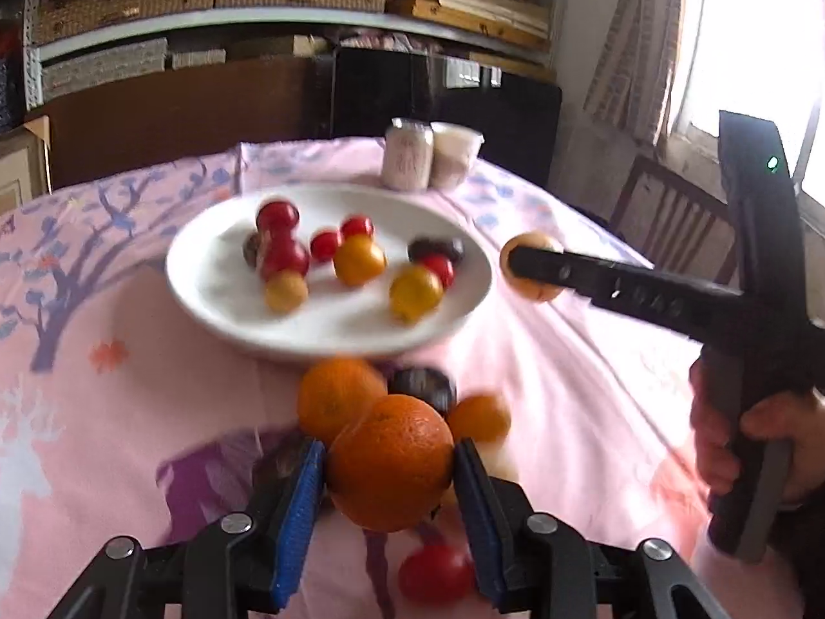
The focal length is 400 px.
The large orange at (391, 463): how wide, in centimeters?
Answer:
4.1 cm
